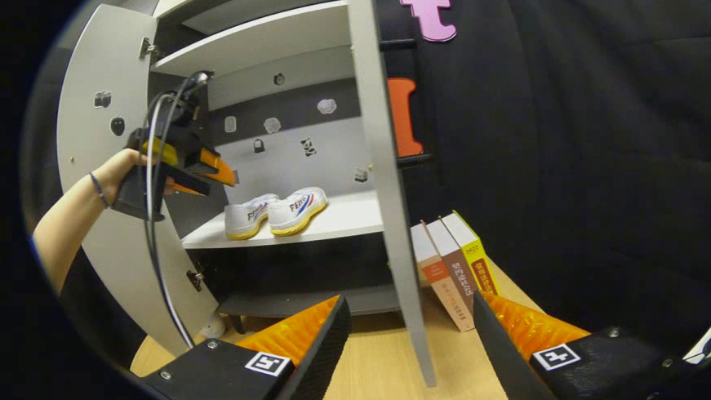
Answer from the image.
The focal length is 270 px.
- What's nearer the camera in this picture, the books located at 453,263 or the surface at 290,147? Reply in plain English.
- I'd say the books located at 453,263.
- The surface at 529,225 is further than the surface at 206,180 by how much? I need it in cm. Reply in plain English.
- Estimated 19 centimeters.
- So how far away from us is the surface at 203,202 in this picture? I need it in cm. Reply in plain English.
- 63 centimeters.
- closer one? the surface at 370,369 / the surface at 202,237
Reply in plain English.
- The surface at 370,369, by the look of it.
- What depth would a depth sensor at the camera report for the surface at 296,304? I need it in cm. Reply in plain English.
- Roughly 52 centimeters from the viewpoint.
